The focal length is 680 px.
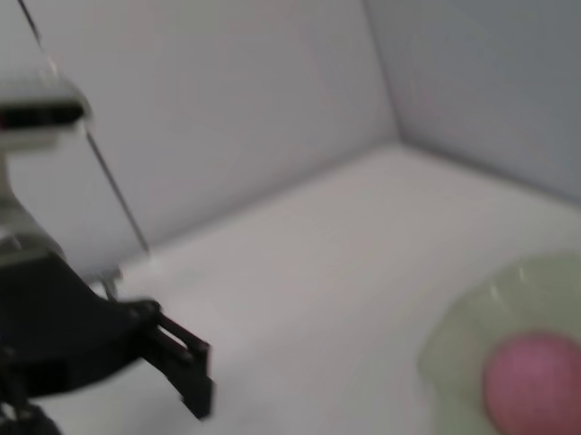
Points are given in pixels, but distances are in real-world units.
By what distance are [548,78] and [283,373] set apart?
331 mm

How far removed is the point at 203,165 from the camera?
0.84m

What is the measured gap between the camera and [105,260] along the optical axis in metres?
0.83

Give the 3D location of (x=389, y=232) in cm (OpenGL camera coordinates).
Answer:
(10.1, -1.5, -68.9)

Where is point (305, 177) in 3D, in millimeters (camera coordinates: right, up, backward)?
(19, 53, -895)

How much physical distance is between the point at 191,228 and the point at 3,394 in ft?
1.74

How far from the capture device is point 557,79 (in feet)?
1.87

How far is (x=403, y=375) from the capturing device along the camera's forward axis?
0.48 metres

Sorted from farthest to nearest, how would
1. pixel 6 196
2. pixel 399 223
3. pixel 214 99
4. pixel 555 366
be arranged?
pixel 214 99 > pixel 399 223 > pixel 6 196 > pixel 555 366

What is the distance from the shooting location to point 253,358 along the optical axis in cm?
56.0

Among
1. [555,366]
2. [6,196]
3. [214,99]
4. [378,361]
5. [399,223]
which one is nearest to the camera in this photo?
[555,366]

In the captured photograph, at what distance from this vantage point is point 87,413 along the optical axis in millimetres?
562

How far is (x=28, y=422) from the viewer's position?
32.6 centimetres

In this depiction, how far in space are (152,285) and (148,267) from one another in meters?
0.05

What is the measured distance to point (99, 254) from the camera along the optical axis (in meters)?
0.82

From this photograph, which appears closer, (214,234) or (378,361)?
(378,361)

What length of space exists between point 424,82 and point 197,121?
26.9 centimetres

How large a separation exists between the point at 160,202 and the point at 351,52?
301 millimetres

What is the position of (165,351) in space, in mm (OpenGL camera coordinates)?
(-66, -71, -364)

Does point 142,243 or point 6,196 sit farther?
point 142,243

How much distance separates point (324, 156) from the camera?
893 millimetres

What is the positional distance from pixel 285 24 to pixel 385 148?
0.695ft

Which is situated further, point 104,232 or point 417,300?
point 104,232
